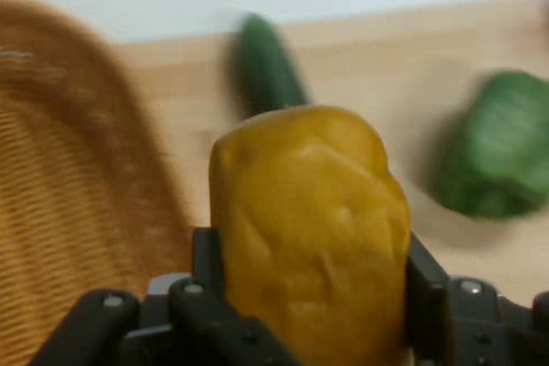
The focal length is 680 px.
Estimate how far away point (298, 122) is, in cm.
16.4
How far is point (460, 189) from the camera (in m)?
0.41
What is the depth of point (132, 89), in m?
0.40
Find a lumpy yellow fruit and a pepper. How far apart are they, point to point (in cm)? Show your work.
Lumpy yellow fruit: at (308, 209), depth ≈ 15.1 cm
Pepper: at (495, 167), depth ≈ 37.7 cm
Offset across the image ≈ 14.1 cm
Depth offset = 37.7 - 15.1 = 22.6 cm
Distance = √(offset across the image² + depth offset²) = √(14.1² + 22.6²) = 26.6 cm
